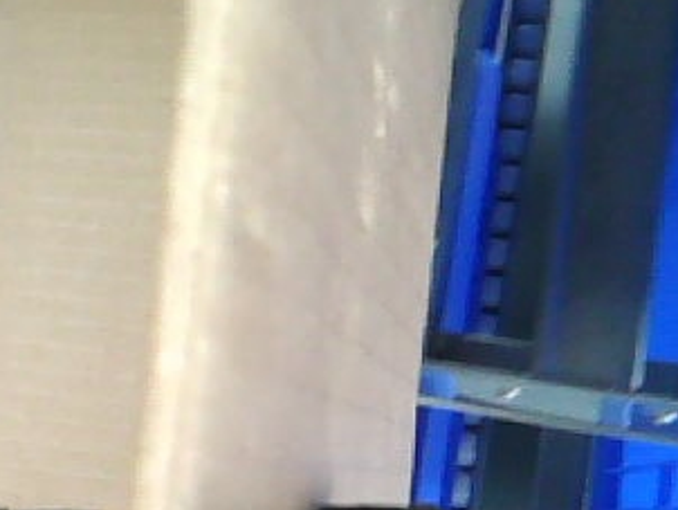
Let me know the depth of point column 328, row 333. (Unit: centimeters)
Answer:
~12.4 cm.
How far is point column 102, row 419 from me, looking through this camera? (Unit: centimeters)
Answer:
~31.8 cm.
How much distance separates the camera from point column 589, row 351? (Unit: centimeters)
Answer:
~43.1 cm.
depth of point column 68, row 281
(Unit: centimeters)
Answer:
~32.7 cm.
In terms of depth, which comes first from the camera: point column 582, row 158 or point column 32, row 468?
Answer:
Point column 32, row 468.
